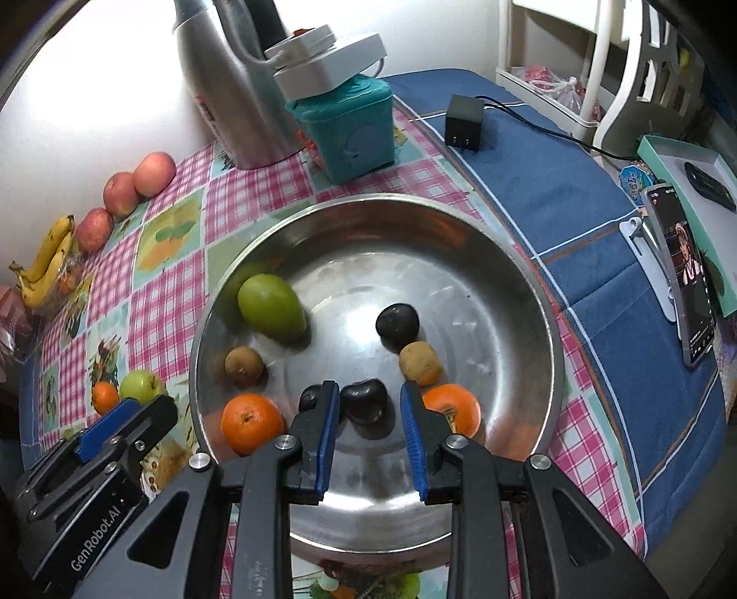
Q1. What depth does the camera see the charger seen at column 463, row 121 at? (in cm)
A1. 22

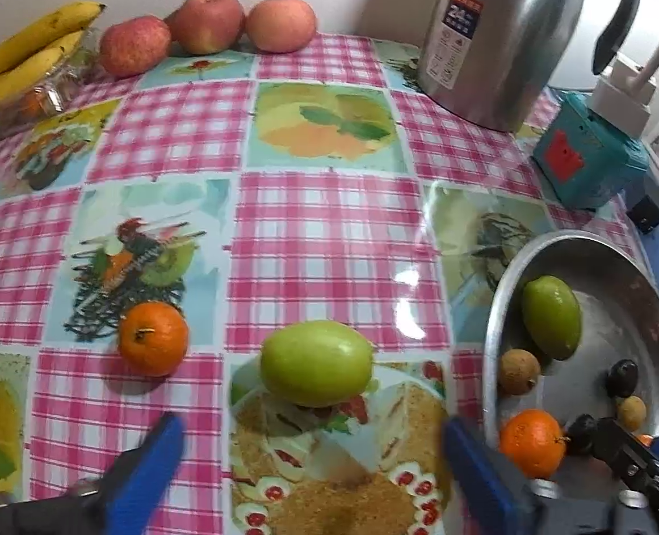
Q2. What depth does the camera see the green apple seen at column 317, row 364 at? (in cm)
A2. 14

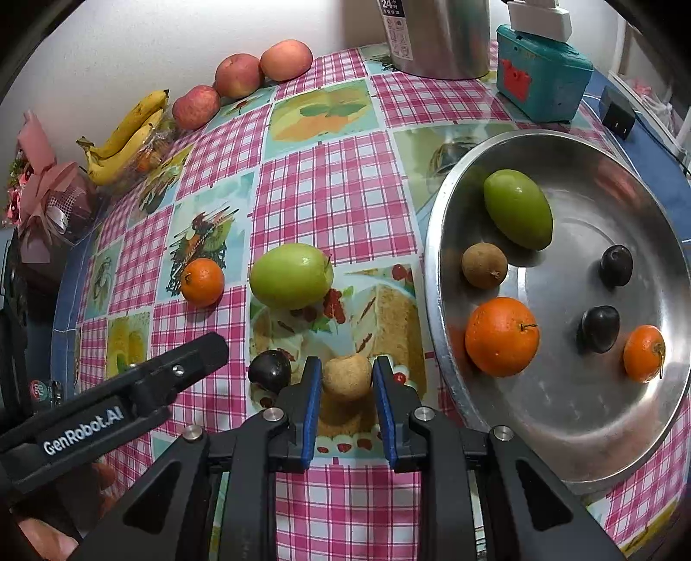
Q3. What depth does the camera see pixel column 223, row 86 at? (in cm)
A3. 27

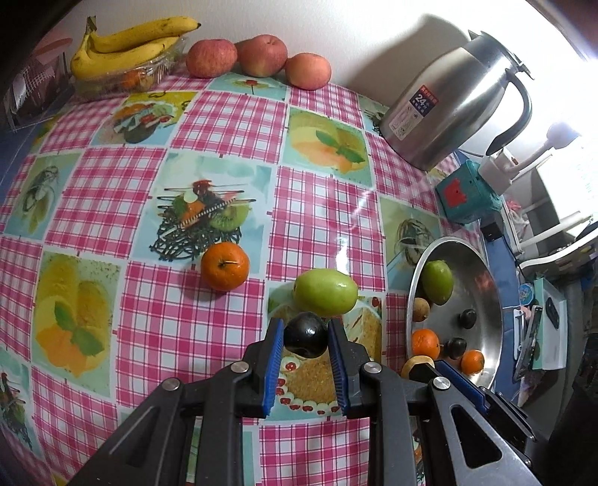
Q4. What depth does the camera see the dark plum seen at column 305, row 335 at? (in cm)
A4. 12

